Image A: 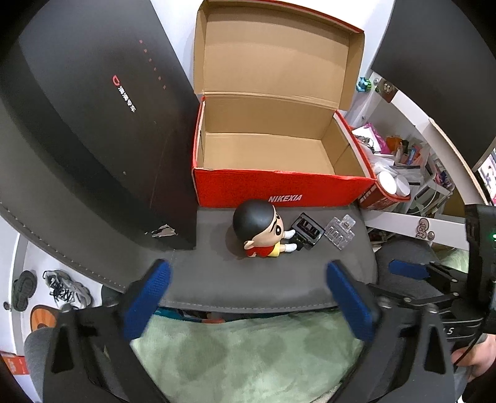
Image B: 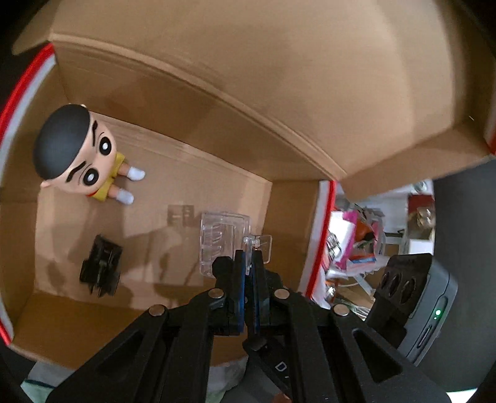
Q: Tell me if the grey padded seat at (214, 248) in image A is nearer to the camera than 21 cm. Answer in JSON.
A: {"value": false}
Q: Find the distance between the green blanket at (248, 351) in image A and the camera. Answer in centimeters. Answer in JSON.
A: {"value_cm": 18.7}
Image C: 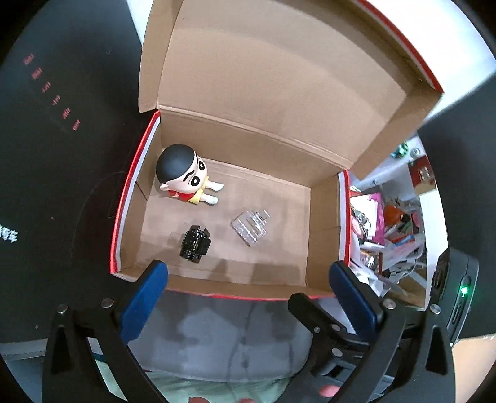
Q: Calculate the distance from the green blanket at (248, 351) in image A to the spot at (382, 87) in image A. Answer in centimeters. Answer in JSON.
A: {"value_cm": 56.6}
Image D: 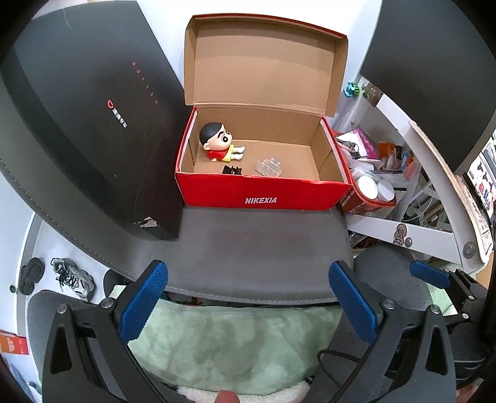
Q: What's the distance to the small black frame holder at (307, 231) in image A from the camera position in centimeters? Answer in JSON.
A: {"value_cm": 30.1}
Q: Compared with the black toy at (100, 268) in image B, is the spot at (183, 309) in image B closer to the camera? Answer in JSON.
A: {"value": true}
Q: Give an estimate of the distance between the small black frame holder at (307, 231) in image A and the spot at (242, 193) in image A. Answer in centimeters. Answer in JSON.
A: {"value_cm": 12.3}
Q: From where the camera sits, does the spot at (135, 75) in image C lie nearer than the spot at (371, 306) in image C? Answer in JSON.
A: {"value": false}
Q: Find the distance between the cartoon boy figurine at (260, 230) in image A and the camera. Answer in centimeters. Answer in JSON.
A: {"value_cm": 23.1}
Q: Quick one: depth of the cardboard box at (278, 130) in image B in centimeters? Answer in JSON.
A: {"value_cm": 14.1}
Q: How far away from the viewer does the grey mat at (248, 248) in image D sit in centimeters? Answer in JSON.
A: {"value_cm": 33.5}
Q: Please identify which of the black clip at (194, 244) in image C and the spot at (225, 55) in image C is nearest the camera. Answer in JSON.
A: {"value": "spot at (225, 55) in image C"}
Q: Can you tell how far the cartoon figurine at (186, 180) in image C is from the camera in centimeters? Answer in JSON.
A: {"value_cm": 23.1}
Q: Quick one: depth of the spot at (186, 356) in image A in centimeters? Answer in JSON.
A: {"value_cm": 16.6}
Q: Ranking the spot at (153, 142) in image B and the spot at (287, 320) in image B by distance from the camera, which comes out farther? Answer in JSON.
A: {"value": "spot at (153, 142) in image B"}
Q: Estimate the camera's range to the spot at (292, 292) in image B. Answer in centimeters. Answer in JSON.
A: {"value_cm": 7.9}
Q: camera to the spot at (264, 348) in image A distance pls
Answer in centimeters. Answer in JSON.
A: {"value_cm": 19.1}
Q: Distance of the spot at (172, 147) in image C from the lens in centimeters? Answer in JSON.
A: {"value_cm": 22.6}
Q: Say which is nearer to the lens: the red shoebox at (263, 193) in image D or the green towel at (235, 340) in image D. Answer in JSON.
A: {"value": "green towel"}
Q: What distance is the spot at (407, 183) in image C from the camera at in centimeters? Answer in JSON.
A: {"value_cm": 39.2}
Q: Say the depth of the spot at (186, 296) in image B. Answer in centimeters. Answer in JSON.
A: {"value_cm": 21.4}
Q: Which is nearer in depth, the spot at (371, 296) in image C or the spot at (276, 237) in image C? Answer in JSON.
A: {"value": "spot at (371, 296) in image C"}
